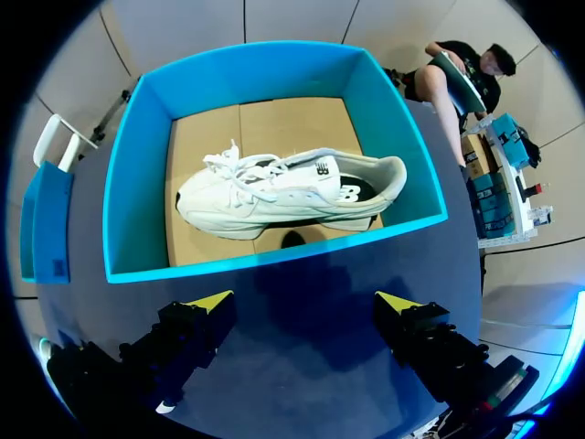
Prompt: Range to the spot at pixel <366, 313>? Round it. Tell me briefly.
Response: Around 28 cm.

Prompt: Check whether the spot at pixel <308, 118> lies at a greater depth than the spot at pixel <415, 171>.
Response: yes

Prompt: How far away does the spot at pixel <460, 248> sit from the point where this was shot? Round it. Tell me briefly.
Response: The spot at pixel <460, 248> sits about 34 cm away.

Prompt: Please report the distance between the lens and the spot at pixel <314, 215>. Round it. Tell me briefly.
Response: Depth: 21 cm.

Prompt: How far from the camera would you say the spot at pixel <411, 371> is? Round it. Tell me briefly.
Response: Close to 28 cm.

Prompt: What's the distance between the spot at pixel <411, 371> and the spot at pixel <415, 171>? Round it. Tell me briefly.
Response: ~40 cm

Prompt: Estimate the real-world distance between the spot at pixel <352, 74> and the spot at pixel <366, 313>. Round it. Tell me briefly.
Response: Estimated: 42 cm.

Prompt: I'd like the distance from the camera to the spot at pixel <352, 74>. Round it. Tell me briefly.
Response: Looks like 27 cm.

